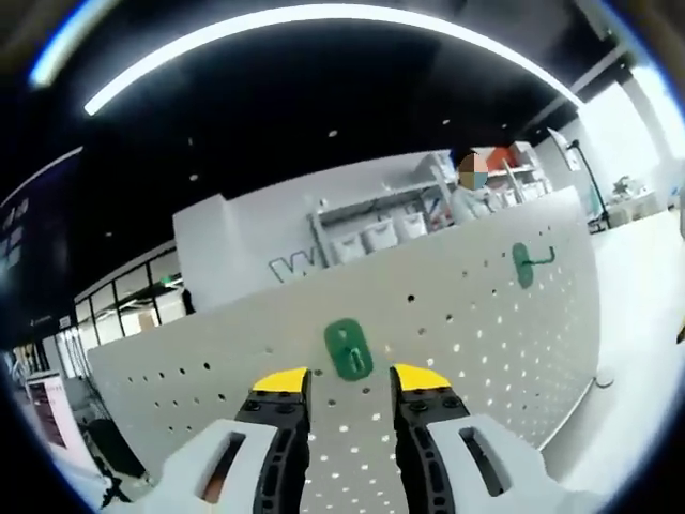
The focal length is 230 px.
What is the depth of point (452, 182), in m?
2.33
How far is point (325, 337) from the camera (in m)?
0.14
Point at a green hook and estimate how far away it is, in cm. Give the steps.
Location: (348, 349)
Edge pixels: (331, 356), (367, 342)
Size in pixels = √((367 - 331)² + (356 - 342)²) = 39 px
True size ≈ 2.6 cm
Distance = focal length × true size / size in pixels = 230 × 2.6 / 39 = 15.3 cm
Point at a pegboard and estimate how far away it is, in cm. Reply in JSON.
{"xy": [471, 321], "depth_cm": 15.7}
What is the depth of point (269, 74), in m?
1.30
